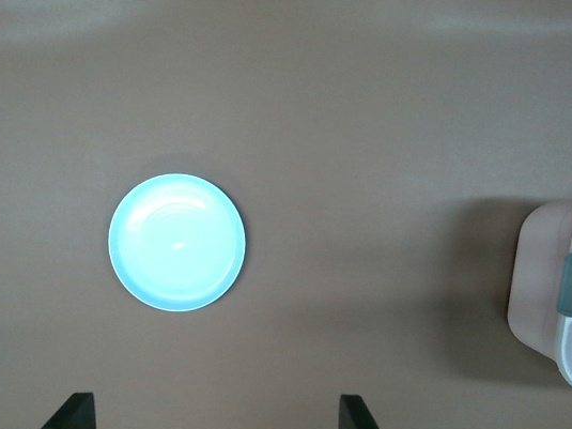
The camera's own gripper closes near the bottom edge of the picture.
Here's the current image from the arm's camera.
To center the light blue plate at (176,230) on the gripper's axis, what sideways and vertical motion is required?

I'd say 3.2 inches left and 2.7 inches up.

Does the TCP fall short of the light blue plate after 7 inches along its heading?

Yes.

